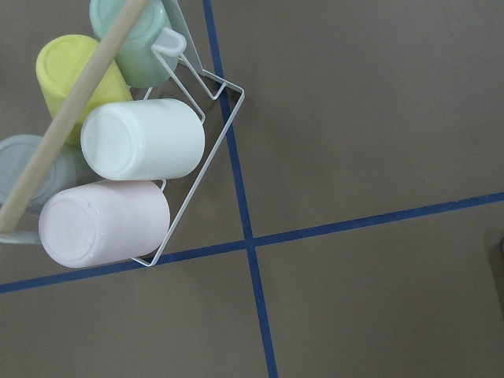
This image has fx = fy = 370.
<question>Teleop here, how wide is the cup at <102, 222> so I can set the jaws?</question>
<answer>Approximately 6.1 cm</answer>
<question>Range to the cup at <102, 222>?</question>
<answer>Approximately 25.9 cm</answer>
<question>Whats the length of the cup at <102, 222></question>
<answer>Approximately 10.1 cm</answer>
